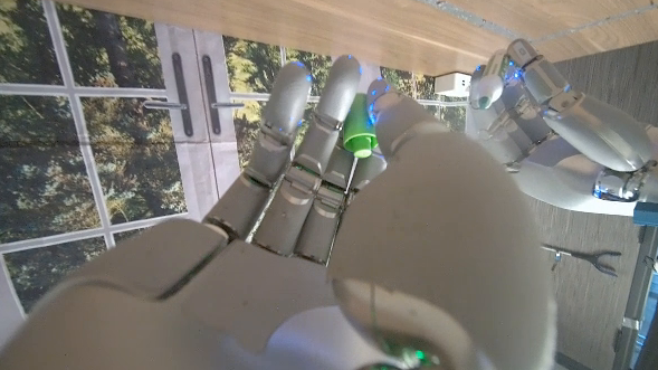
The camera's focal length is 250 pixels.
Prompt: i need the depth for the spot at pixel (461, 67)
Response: 670 mm

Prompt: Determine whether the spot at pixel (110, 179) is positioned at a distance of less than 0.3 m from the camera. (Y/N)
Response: N

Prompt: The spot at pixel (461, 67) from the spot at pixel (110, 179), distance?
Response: 800 mm

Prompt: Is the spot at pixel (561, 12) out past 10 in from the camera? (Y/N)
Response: Y

